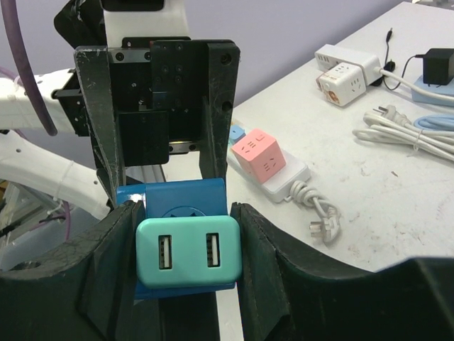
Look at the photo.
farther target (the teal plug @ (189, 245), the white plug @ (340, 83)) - the white plug
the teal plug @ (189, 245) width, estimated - 2.6 cm
